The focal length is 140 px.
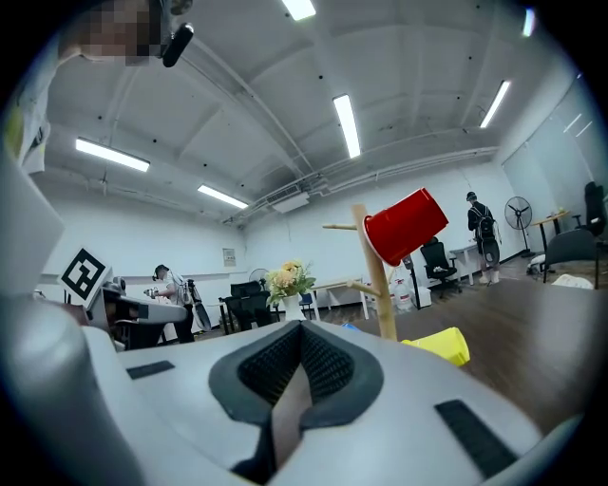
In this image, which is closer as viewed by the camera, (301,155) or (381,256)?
(381,256)

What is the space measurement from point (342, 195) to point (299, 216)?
127.8cm

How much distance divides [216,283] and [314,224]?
304.7cm

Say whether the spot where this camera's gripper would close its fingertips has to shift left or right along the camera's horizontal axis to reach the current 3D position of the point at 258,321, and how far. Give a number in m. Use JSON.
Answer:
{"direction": "left", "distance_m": 0.506}

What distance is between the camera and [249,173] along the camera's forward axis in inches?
113.29

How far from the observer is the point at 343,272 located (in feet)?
10.652

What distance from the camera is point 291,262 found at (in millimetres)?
456

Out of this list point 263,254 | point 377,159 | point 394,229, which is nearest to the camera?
point 394,229

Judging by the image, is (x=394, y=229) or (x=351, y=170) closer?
(x=394, y=229)

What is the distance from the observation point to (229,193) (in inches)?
117.37

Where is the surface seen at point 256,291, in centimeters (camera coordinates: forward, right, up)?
(145.8, -50.4, -45.8)

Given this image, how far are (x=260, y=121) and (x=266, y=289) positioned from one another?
3.760 meters

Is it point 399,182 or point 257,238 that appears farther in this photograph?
point 257,238

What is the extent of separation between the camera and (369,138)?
2.612 metres

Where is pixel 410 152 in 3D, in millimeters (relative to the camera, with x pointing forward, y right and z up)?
(2611, 2602, 2345)

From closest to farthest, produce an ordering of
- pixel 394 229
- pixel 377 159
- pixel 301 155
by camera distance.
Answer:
pixel 394 229 < pixel 301 155 < pixel 377 159

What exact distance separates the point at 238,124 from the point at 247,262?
12.280ft

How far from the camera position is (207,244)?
342.8cm

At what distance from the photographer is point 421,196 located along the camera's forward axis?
118 millimetres

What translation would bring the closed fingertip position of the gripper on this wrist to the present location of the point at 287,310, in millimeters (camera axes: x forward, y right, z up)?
(335, -45, -147)

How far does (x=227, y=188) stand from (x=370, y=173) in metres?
3.114

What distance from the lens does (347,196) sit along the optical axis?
3.402m

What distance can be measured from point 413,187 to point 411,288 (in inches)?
89.77

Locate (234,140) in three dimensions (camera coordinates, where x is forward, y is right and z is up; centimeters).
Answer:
(202.0, -120.9, 189.0)

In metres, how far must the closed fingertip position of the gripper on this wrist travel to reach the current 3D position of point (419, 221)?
0.147

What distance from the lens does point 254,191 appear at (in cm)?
353.1

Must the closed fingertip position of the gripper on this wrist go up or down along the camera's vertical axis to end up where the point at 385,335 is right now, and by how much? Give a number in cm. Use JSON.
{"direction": "down", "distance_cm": 6.3}
